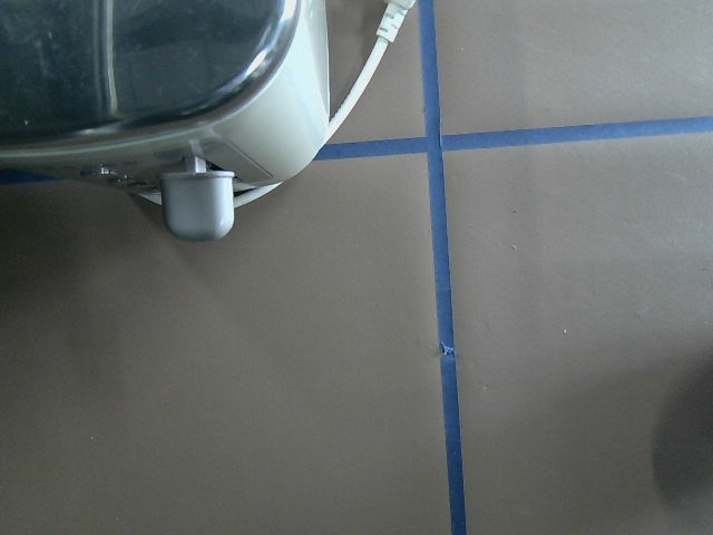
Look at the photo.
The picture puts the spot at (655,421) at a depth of 34.0 centimeters.
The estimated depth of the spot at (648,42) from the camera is 32.9 centimeters.
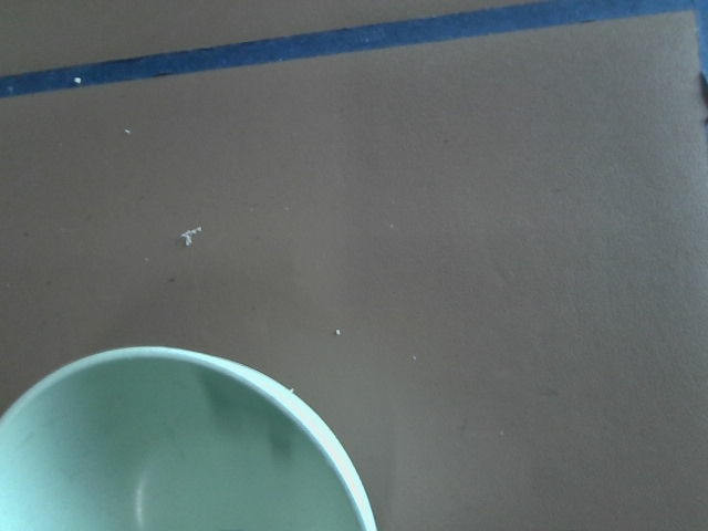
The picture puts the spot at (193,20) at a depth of 21.8 centimeters.
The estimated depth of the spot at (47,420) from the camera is 16.4 centimeters.
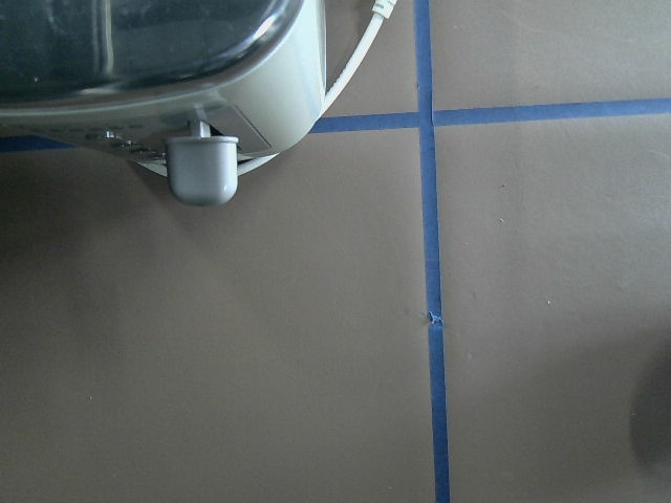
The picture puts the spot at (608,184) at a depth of 32.4 centimeters.
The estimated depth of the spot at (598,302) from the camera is 32.9 centimeters.
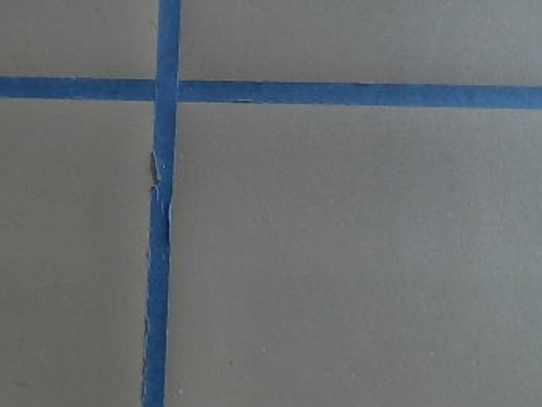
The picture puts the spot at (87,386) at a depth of 32.2 centimeters.
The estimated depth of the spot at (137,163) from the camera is 33.2 centimeters.
